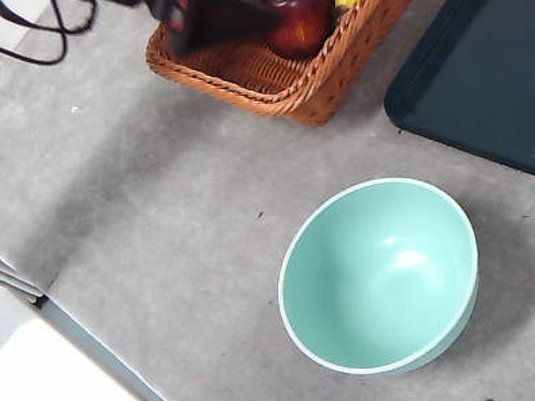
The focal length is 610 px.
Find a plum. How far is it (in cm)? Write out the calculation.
Location: (299, 15)
Endpoints: (274, 10), (331, 10)
Size in the image = 331 − 274 = 57 px
Real size ≈ 4.3 cm
Distance = focal length × real size / size in the image = 610 × 4.3 / 57 = 46.0 cm
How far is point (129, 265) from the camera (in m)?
0.511
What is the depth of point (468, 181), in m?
0.404
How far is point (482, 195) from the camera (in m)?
0.395
